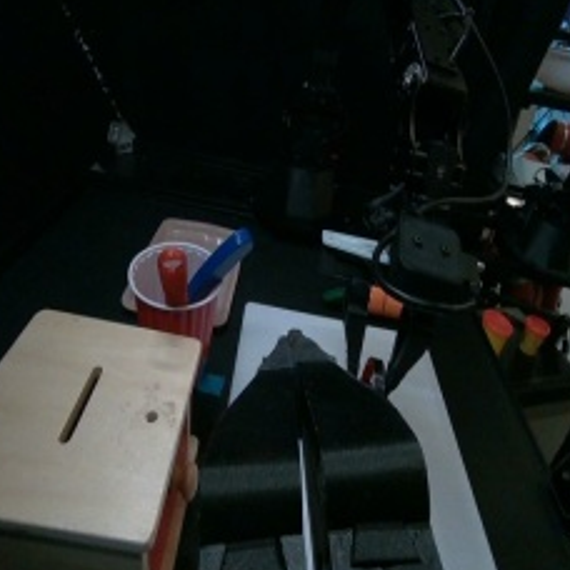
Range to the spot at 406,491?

About 71 mm.

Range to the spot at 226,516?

About 70 mm.

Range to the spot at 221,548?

About 69 mm.

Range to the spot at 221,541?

About 70 mm.

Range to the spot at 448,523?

About 71 mm.

